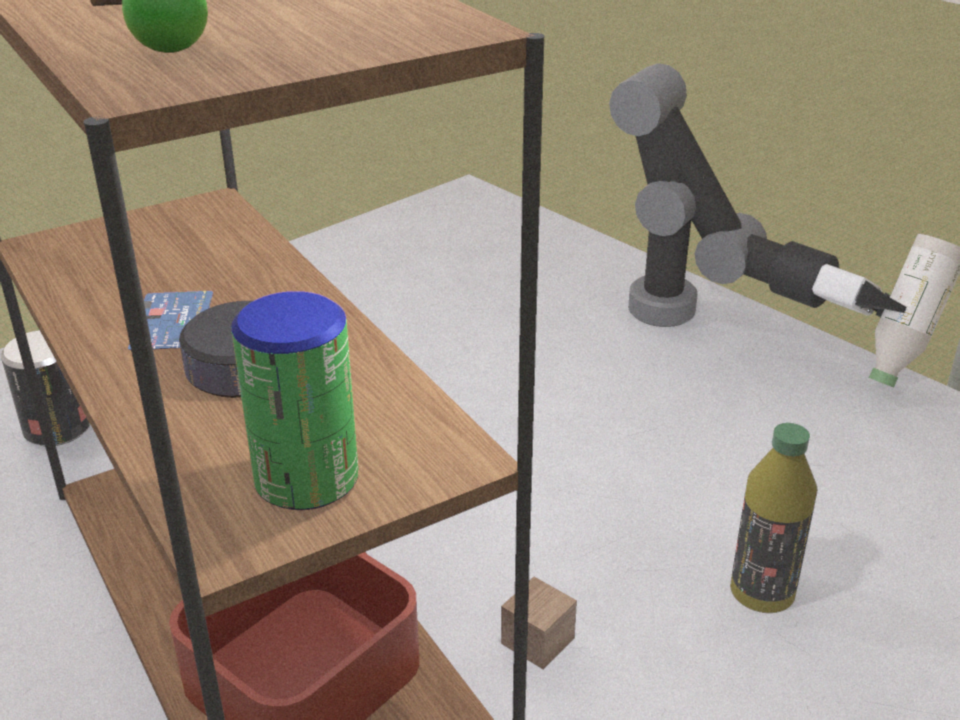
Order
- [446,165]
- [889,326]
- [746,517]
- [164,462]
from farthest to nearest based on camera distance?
[446,165] → [889,326] → [746,517] → [164,462]

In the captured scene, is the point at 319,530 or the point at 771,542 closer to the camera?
the point at 319,530

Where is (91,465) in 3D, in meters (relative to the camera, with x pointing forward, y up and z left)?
(1.199, -0.114, 0.418)

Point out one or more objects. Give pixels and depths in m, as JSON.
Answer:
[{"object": "bin", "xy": [310, 644], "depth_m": 0.960}, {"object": "bottle", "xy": [775, 524], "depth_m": 0.958}]

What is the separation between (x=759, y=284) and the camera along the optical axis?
2841 mm

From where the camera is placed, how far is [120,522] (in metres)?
1.10

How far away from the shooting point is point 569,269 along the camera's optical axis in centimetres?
156.5

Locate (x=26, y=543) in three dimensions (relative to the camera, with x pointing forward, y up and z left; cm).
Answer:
(109.6, -18.1, 44.6)

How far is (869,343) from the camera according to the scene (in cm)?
260.2

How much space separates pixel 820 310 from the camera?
2730 mm

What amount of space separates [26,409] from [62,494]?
0.377ft

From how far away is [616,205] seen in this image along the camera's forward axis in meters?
3.24

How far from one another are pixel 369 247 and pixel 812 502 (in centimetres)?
85.4

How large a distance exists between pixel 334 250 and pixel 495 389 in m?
0.42

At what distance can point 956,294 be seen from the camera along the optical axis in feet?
9.17

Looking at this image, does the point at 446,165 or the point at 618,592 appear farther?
the point at 446,165

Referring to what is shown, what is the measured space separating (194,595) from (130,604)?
1.415ft

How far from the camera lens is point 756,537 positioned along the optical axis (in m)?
0.98
